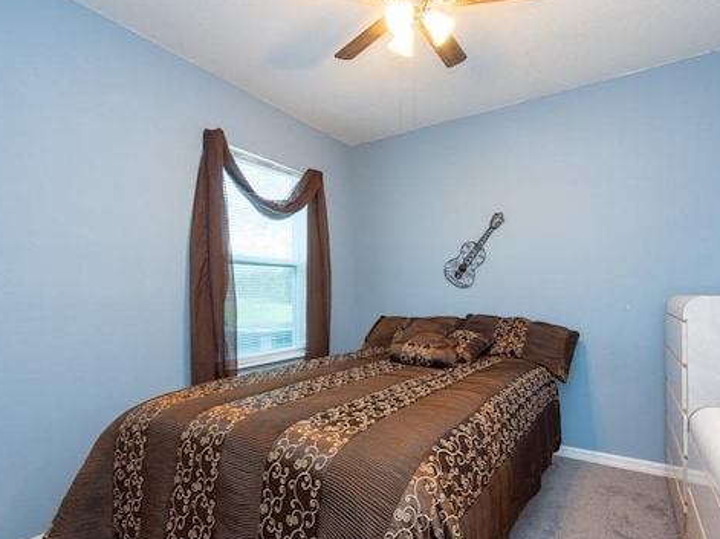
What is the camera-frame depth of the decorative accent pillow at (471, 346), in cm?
254.2
